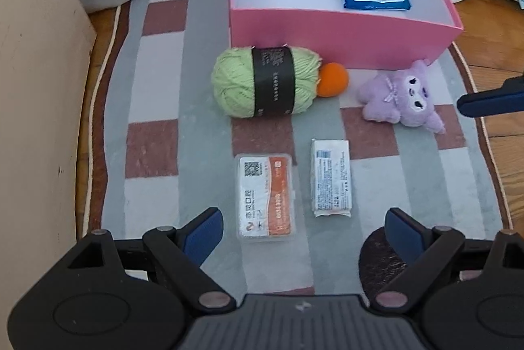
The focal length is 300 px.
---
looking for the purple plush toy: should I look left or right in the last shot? right
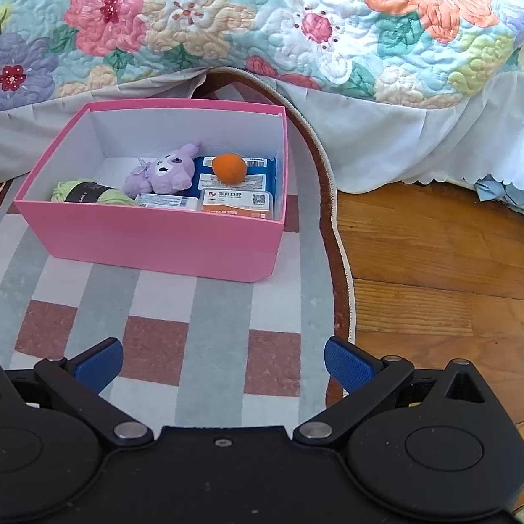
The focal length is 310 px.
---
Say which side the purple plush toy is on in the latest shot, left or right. left
